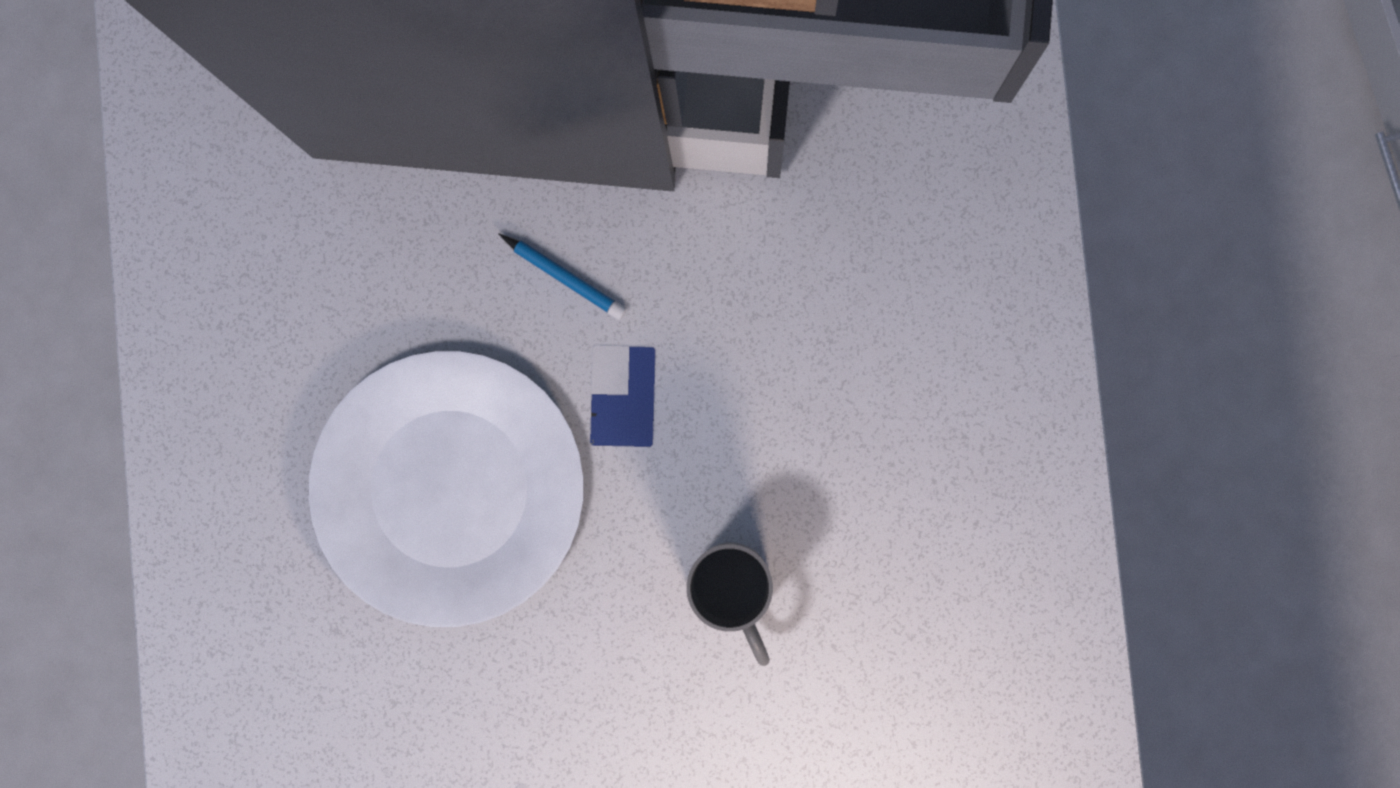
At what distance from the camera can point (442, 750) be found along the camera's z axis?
142.0 centimetres

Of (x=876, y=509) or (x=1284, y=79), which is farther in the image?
(x=1284, y=79)

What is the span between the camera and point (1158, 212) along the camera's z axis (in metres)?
2.085

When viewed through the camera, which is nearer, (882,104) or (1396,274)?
(882,104)

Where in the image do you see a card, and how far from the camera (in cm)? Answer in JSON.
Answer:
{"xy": [622, 396], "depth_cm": 143.8}

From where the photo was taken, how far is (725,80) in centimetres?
144.2

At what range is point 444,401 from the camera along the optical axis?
1.435 metres

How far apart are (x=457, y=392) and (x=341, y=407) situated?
98 millimetres

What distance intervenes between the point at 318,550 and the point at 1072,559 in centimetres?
64.1

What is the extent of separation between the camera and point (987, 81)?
42.43 inches

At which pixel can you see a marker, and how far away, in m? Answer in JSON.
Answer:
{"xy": [565, 277], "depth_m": 1.435}

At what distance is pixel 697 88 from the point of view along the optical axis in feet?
4.731

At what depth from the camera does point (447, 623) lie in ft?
4.619

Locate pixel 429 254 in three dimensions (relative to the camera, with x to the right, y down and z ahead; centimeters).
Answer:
(-23.4, -12.1, 145.2)

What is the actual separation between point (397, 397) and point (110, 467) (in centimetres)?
82.2

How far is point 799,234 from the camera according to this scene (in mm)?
1445

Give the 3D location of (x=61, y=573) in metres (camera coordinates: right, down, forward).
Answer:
(-0.794, 0.223, 2.087)

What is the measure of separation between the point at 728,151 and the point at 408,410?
0.352 metres
